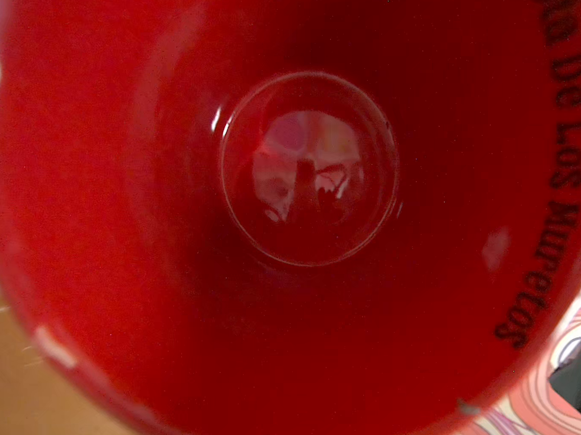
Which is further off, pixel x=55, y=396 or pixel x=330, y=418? Pixel x=55, y=396.
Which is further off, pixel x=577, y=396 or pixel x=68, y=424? Pixel x=68, y=424.
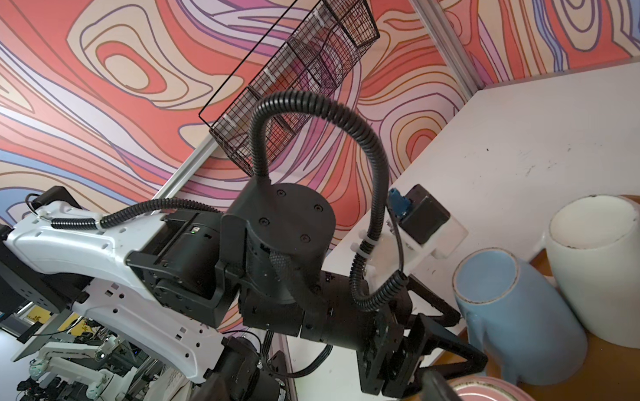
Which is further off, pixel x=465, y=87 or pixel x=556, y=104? Pixel x=465, y=87.
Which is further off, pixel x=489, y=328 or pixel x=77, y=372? Pixel x=77, y=372.
